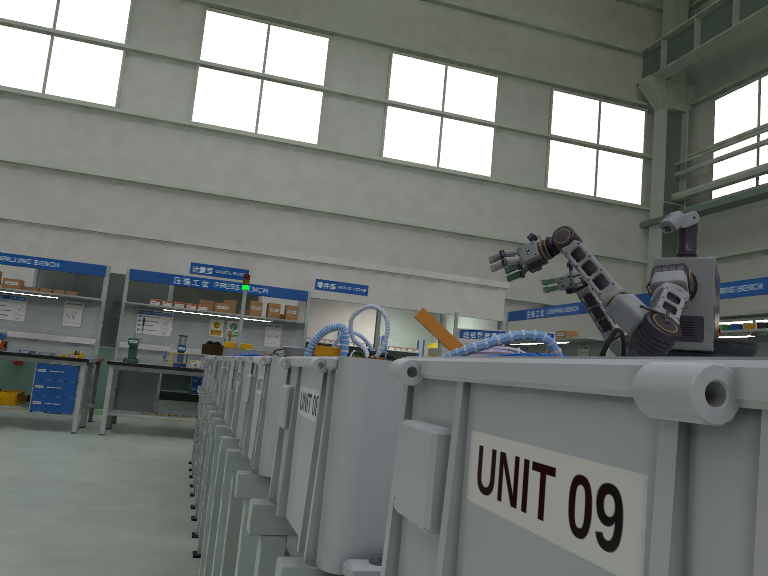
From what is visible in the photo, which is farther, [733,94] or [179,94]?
[733,94]

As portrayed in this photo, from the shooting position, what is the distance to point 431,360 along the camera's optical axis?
1.888 feet

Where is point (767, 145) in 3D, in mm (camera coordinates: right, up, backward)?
(9190, 3415, -16132)

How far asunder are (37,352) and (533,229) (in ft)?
42.22

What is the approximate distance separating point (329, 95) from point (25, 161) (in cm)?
697.4

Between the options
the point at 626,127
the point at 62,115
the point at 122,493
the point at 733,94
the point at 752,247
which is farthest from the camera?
the point at 626,127

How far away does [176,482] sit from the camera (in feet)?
17.38

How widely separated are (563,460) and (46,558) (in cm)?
341.9

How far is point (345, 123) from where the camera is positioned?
1660.3 centimetres

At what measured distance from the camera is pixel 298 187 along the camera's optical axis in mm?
16111

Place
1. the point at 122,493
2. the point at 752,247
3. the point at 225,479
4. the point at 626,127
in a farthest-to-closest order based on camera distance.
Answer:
1. the point at 626,127
2. the point at 752,247
3. the point at 122,493
4. the point at 225,479

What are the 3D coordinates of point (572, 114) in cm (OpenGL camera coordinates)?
(516.2, 475.1, -1843.6)

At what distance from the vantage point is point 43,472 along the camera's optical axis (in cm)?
519.2

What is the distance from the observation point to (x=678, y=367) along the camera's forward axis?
26.5cm

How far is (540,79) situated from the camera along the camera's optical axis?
1810.3 cm

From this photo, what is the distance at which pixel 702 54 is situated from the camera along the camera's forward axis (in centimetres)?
1713.7

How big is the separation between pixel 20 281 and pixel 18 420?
69.66 inches

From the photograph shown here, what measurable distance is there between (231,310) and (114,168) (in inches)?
303.17

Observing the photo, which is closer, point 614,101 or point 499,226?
point 499,226

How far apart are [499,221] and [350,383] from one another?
1699.1 cm

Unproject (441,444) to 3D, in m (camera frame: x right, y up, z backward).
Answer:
(0.045, -0.122, -0.524)

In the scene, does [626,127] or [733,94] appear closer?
[733,94]

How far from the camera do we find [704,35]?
55.763 ft
